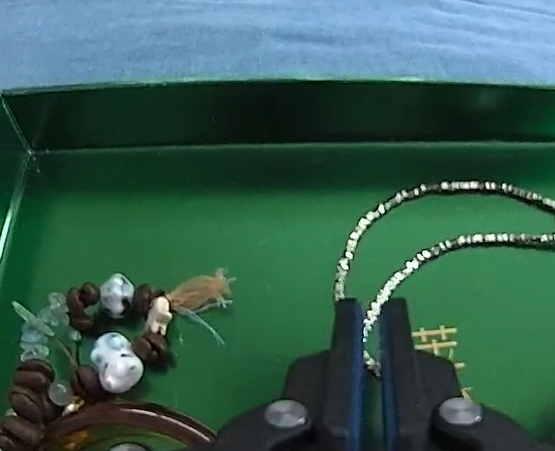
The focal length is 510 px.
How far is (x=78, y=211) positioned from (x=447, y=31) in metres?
0.193

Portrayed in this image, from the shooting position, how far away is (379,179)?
0.581ft

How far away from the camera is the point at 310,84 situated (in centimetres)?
16.4

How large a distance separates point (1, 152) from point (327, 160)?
120 mm

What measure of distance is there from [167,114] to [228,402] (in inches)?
3.79

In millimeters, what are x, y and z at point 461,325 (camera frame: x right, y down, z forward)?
(56, 32, 150)

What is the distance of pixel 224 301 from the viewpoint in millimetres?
153

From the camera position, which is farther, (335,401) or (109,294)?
(109,294)

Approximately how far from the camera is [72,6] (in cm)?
24.6

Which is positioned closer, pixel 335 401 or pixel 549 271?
pixel 335 401

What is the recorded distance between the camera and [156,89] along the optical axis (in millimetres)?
164

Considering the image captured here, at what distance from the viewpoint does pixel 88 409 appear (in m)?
0.124

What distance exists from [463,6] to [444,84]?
0.123 meters

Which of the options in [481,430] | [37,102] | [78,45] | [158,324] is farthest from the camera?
[78,45]

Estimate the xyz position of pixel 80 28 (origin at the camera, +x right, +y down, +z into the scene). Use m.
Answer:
(-0.104, -0.096, 0.234)

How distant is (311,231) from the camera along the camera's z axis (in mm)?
168

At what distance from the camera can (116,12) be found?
0.242 metres

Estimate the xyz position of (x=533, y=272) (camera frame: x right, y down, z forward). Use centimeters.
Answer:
(8.6, 1.8, 15.8)

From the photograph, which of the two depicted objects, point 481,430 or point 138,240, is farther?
point 138,240

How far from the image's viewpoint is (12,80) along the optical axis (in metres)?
0.214

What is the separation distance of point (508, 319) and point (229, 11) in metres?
0.192

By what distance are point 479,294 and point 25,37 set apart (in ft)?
0.800

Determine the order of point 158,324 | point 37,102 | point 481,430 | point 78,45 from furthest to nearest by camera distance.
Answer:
point 78,45 > point 37,102 > point 158,324 > point 481,430
